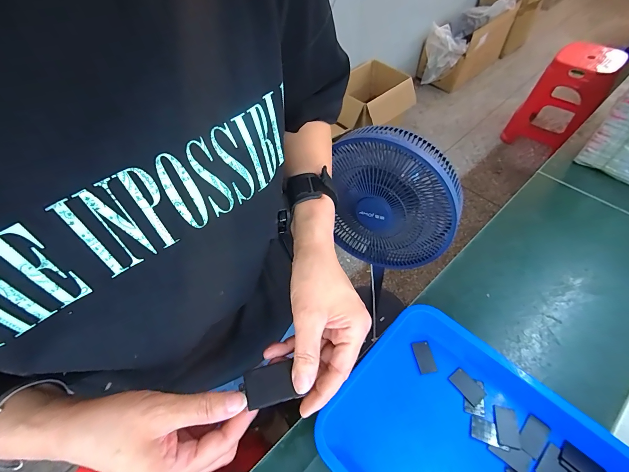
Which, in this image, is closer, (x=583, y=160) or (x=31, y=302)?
(x=31, y=302)

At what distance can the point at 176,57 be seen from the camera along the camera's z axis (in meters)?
0.176

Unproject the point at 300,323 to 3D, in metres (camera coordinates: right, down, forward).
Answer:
(-0.012, 0.071, 0.249)

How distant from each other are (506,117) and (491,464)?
1.966 m

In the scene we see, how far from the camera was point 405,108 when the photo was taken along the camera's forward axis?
1.587 meters

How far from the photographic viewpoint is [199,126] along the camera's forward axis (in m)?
0.201

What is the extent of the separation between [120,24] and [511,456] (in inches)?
23.39

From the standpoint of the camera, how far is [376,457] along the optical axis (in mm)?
424

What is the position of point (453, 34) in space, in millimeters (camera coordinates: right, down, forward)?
(797, -1152, 1749)

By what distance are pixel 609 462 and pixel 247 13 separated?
0.623 metres

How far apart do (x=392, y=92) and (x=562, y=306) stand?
135.5 centimetres

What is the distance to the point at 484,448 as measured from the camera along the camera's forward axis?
0.412 metres

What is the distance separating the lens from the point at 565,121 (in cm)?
166.2

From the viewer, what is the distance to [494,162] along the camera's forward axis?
1.592 metres

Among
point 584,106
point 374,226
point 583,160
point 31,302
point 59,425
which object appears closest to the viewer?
point 31,302

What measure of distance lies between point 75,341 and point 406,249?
1.824 feet

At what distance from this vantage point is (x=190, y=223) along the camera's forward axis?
0.227 m

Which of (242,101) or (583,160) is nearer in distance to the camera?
(242,101)

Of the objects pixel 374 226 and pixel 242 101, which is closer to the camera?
pixel 242 101

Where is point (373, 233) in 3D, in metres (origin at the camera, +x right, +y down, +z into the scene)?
(0.125, -0.005, 0.645)

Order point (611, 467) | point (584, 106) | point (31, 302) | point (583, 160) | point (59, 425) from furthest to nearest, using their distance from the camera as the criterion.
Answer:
point (584, 106)
point (583, 160)
point (611, 467)
point (59, 425)
point (31, 302)

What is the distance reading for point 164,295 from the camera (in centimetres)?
23.5

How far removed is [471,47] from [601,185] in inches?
57.45
